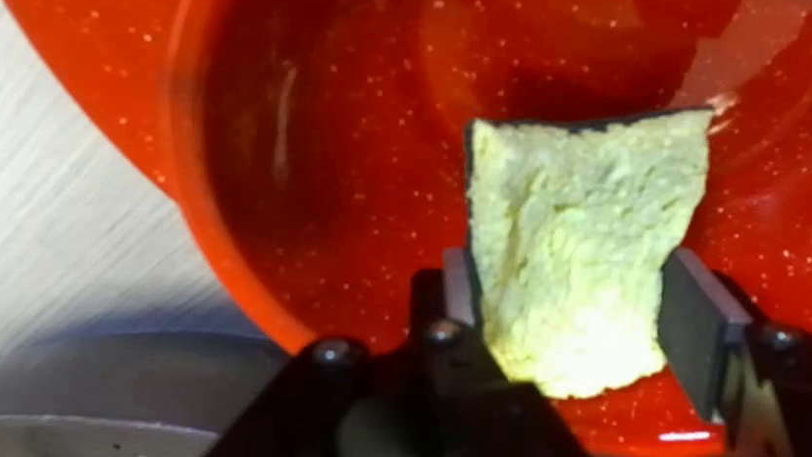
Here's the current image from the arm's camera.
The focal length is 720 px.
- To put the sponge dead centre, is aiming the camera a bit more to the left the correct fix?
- No.
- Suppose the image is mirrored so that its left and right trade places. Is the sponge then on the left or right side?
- Left.
